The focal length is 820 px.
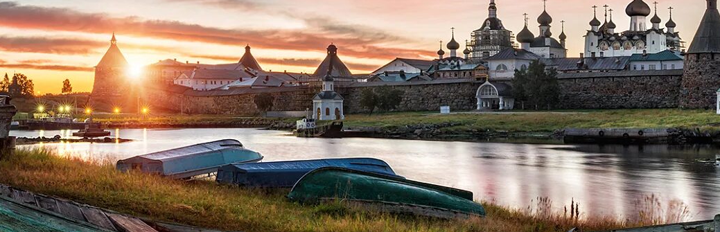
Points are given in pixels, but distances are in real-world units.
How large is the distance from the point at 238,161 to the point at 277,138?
36.3 m

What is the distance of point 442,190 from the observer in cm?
1376

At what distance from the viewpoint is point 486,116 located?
68.5m

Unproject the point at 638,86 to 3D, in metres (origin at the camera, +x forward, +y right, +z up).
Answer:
(71.73, 24.76, 2.59)

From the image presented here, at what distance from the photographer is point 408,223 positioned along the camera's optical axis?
11.7m

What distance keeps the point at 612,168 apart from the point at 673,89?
1629 inches

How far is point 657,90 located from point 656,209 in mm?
54902

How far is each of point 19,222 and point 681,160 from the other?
33385 millimetres

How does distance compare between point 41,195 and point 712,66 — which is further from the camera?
point 712,66

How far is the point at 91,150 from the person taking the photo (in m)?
37.9

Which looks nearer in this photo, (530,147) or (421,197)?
(421,197)

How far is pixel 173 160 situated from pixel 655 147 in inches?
1276

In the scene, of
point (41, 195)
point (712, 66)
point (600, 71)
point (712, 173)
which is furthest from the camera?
point (600, 71)

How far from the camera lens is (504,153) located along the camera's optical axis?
135 ft

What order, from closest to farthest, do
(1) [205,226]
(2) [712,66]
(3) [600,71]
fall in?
(1) [205,226] < (2) [712,66] < (3) [600,71]

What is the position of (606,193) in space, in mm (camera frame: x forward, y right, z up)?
(23313, 7125, -2241)

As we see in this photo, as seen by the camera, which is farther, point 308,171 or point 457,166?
point 457,166

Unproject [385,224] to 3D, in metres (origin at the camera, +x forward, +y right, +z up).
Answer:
(10.64, 0.34, -1.41)

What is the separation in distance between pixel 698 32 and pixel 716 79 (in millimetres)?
4466

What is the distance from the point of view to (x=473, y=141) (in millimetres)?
52519

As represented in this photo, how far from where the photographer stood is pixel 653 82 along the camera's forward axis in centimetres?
7073

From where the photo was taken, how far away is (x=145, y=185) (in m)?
14.9

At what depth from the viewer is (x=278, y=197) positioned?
14604 mm
